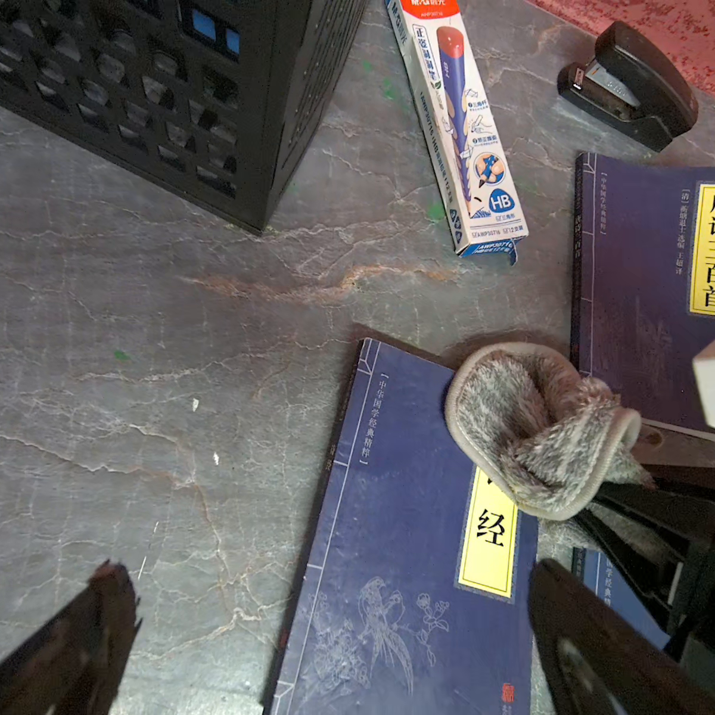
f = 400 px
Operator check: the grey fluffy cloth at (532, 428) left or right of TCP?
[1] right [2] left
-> [1] right
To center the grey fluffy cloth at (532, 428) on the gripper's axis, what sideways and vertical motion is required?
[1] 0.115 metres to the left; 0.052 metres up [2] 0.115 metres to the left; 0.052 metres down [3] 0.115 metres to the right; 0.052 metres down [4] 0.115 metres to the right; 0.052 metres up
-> [3] 0.115 metres to the right; 0.052 metres down
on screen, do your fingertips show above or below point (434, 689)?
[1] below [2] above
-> [2] above
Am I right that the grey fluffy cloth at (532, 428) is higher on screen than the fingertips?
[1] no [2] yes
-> [2] yes
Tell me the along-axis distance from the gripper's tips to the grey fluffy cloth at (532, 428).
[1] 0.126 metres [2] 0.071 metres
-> [1] 0.126 metres
